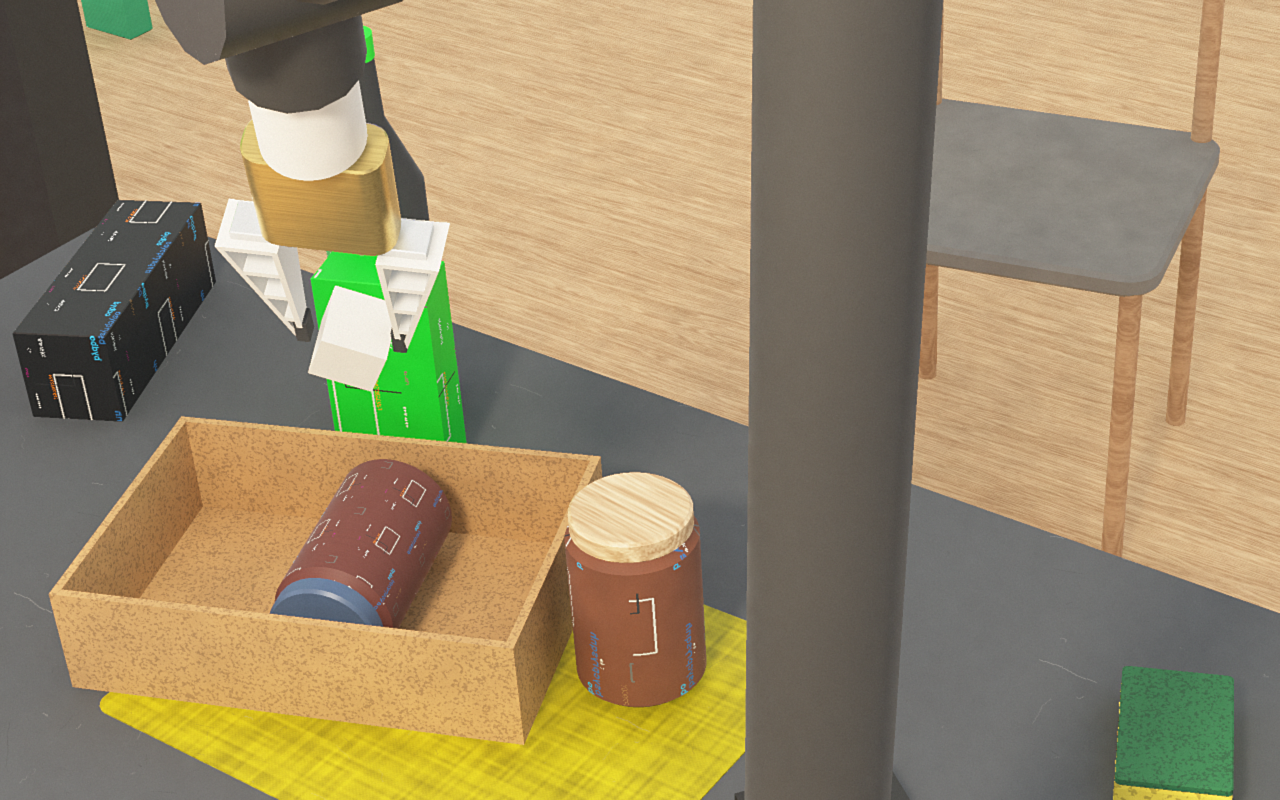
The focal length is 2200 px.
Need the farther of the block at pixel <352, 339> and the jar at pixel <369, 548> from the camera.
The jar
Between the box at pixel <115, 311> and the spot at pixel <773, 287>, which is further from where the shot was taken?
The box at pixel <115, 311>
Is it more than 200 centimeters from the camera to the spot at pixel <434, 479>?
No
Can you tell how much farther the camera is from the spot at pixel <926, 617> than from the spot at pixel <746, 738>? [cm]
Around 56 centimeters
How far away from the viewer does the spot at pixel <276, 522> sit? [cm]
Around 153 centimeters
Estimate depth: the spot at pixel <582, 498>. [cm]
Around 132 centimeters
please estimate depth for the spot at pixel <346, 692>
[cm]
Around 134 centimeters
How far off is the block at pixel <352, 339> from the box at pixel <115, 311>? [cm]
Around 62 centimeters
